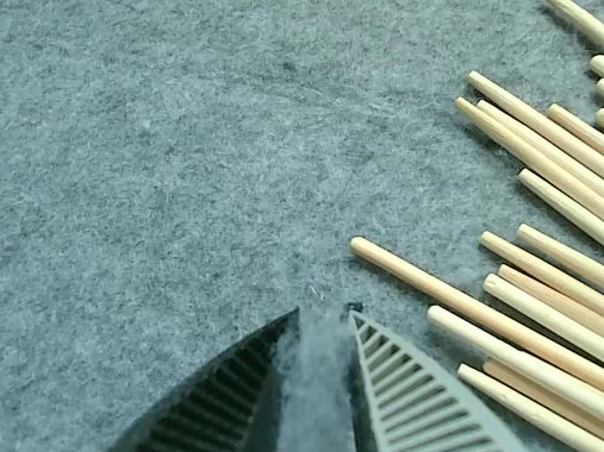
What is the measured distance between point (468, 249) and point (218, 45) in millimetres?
135

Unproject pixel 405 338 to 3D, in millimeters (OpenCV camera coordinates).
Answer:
(32, 34, 162)

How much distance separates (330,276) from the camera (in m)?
0.176

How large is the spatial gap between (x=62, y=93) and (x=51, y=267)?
0.265ft

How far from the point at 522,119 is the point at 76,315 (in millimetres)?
167

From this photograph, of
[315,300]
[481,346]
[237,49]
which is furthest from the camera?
[237,49]

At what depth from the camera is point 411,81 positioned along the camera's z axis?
200mm

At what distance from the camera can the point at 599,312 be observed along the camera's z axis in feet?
0.486

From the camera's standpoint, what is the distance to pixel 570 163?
168 millimetres

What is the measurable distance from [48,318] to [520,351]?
157 millimetres

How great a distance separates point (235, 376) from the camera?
109mm

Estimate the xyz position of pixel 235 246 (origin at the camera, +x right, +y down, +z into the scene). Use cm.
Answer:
(-2.3, 0.7, 18.8)

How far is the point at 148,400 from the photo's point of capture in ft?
0.566

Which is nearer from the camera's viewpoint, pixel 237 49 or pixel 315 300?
pixel 315 300

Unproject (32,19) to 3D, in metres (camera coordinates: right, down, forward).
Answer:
(-0.126, -0.097, 0.261)

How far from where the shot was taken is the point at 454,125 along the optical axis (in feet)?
0.618

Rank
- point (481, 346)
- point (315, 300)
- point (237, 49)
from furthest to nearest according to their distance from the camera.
point (237, 49), point (315, 300), point (481, 346)

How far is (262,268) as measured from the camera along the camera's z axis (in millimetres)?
183

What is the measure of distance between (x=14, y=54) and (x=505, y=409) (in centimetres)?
25.2

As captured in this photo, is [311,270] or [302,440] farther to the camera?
[311,270]

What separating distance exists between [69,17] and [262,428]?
227 mm

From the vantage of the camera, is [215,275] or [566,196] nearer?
[566,196]

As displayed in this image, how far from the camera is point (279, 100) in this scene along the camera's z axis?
0.210 m
